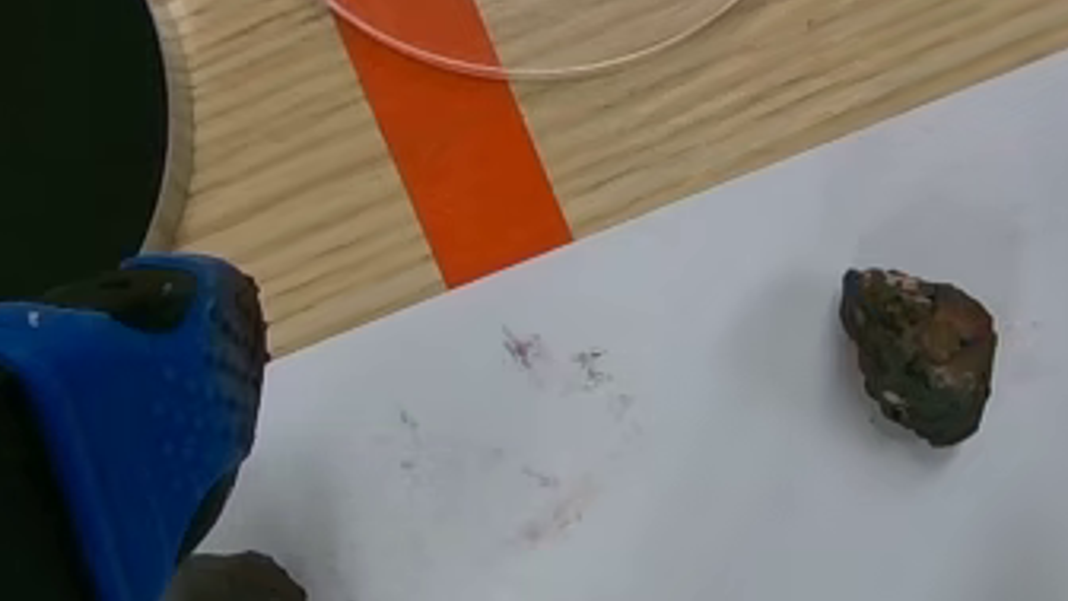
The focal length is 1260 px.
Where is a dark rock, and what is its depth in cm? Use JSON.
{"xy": [926, 341], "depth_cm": 16.8}
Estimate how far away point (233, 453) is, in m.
0.11
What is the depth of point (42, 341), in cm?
8.5
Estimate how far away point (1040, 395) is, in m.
0.19
